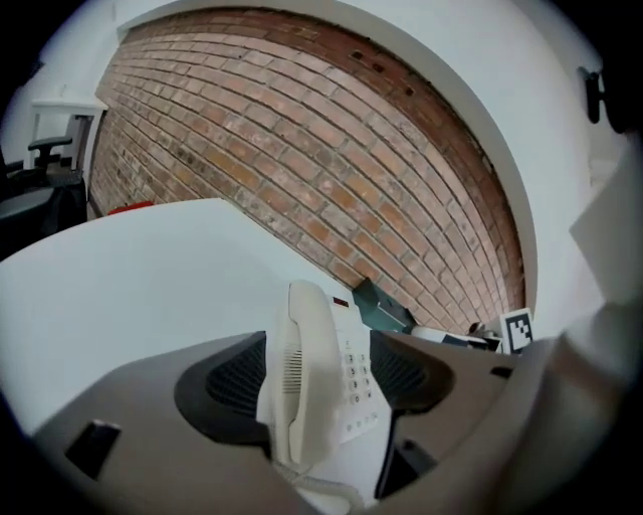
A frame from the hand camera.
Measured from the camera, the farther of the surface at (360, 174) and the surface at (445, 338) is the surface at (360, 174).
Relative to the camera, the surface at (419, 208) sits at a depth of forty-one centimetres.
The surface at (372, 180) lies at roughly thirty-nine centimetres from the camera.
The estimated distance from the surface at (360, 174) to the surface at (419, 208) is twenty-one centimetres.
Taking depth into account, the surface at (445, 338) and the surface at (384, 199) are thirty-eight centimetres apart.
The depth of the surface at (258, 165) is thirty-eight centimetres.
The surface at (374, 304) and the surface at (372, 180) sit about thirty-four centimetres from each other.
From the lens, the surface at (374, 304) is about thirty-nine centimetres away.
